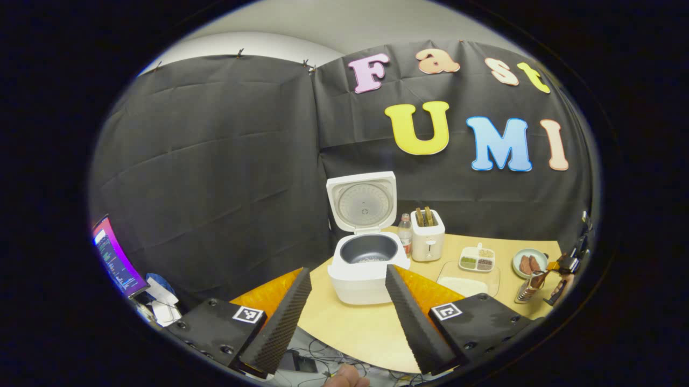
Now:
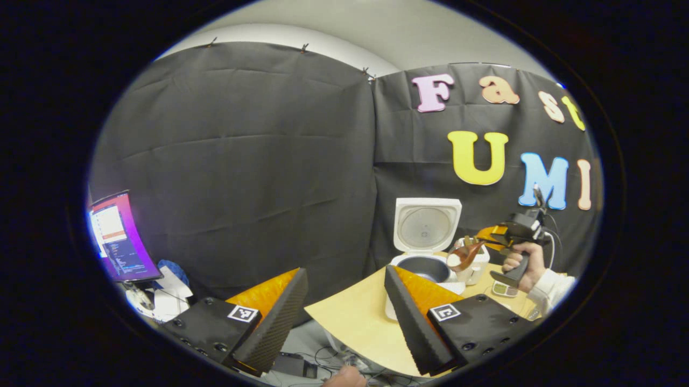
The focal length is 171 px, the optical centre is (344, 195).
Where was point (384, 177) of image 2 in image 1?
[331, 162]
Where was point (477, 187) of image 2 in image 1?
[423, 158]
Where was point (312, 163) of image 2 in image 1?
[254, 159]
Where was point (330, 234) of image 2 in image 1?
[286, 224]
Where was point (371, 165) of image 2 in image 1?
[316, 152]
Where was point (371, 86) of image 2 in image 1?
[311, 77]
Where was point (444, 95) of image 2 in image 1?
[380, 74]
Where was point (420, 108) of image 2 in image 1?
[357, 90]
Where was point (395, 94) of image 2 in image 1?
[333, 80]
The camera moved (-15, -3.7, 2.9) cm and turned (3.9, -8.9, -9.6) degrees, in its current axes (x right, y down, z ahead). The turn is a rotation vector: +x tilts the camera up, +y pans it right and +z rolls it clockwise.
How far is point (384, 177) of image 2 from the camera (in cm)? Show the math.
Same point in image 1: (331, 162)
Lens distortion: small
Corrected for the turn = (331, 162) rotated by (-3.9, 8.9, 9.6) degrees = (362, 174)
Parallax in x = 362 - 384 = -22 px
Pixels from centre = 362 - 344 = 18 px
Depth = (focal length × move right - pixels from centre × move ahead) / parallax = (171 × (-15) - 18 × 2.9) / (-22) = (-2565 - 52.2) / (-22) = -2617.2 / (-22) = 119.0 cm
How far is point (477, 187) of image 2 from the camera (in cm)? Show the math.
Same point in image 1: (423, 158)
Lens distortion: too large to triangulate
Estimated depth ≈ 73.9 cm
